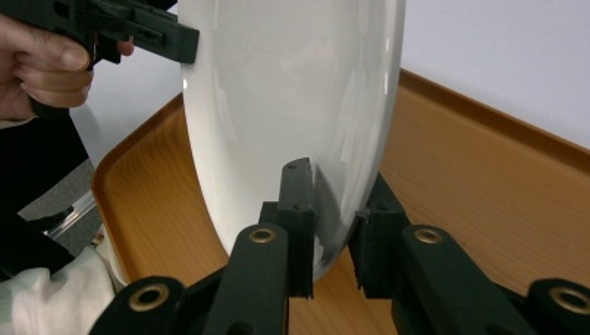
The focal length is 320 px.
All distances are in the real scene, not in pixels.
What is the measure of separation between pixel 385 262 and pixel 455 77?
0.226m

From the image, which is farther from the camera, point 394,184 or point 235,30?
point 394,184

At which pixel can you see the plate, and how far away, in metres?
(298, 87), 0.123 metres

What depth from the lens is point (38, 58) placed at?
21.5cm

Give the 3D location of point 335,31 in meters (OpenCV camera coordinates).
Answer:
(0.012, -0.040, 0.093)

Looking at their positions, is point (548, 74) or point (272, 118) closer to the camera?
point (272, 118)

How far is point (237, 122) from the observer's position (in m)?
0.186

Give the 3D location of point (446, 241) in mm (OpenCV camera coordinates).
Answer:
(33, 16, 68)

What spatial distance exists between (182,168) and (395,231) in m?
0.255

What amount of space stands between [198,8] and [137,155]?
178 millimetres

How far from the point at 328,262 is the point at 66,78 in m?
0.255

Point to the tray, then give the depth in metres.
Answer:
[489, 182], 0.195 metres

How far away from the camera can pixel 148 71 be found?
1.372 feet

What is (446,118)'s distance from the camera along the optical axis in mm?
230

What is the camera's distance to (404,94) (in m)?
0.254

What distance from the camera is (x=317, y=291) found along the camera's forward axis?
0.642ft

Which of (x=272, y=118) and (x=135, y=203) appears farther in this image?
(x=135, y=203)

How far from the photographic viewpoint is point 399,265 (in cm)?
7.3

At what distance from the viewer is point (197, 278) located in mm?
230
